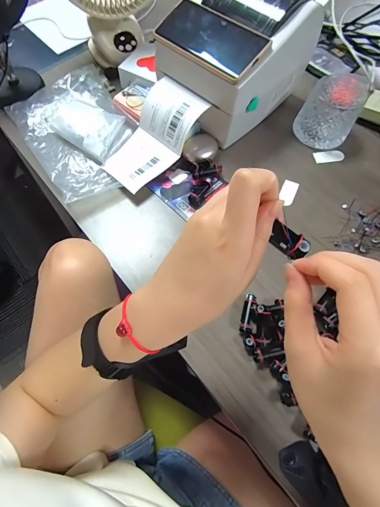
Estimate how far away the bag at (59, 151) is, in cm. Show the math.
Endpoints: (46, 86), (111, 189)
Physical size: about 21.4 cm
Apparent size = sqrt((111 - 46)^2 + (189 - 86)^2) = 122 px
Focal length: about 300 px
Distance = focal length * physical size / apparent size = 300 * 21.4 / 122 = 52.6 cm
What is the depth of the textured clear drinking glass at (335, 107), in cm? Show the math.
Endpoints: (351, 73), (310, 148)
Physical size: about 14.3 cm
Apparent size = sqrt((351 - 310)^2 + (148 - 73)^2) = 85 px
Distance = focal length * physical size / apparent size = 300 * 14.3 / 85 = 50.5 cm
